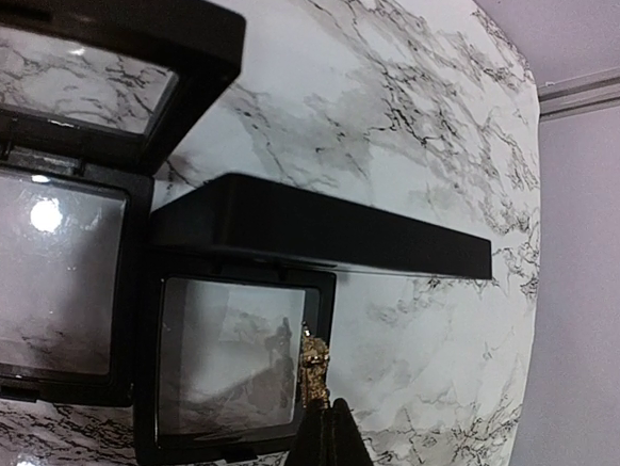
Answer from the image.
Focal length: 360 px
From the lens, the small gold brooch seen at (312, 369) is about 10.2 centimetres away.
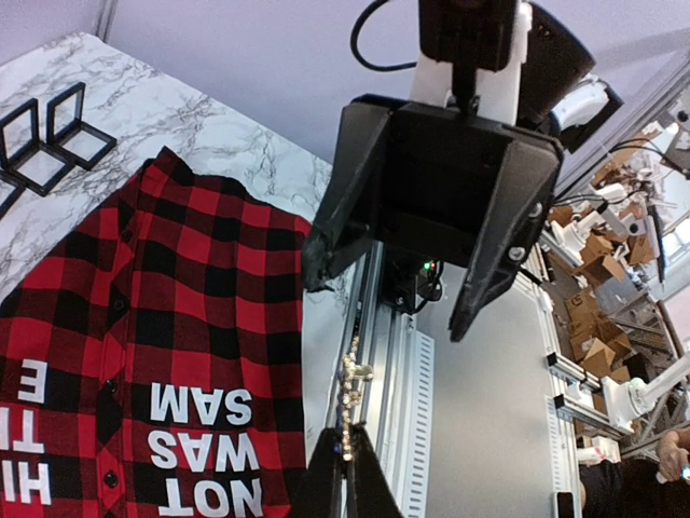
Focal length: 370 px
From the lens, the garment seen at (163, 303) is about 33.8 centimetres away.
